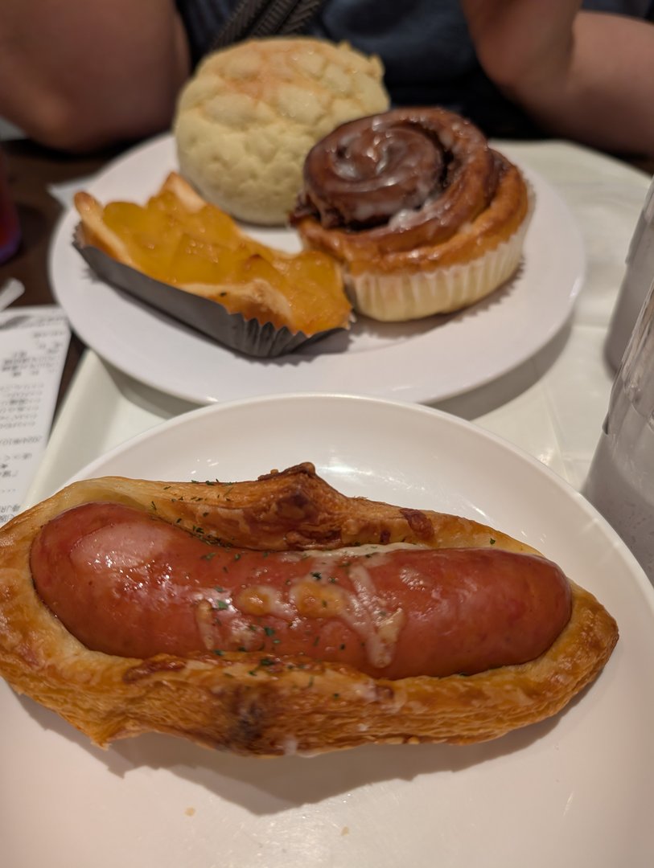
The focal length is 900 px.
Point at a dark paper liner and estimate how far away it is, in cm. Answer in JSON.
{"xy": [198, 311], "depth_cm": 33.4}
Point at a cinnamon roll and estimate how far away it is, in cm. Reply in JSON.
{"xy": [413, 210], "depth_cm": 34.8}
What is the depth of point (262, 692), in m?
0.220
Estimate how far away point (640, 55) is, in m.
0.436
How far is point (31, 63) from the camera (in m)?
0.445
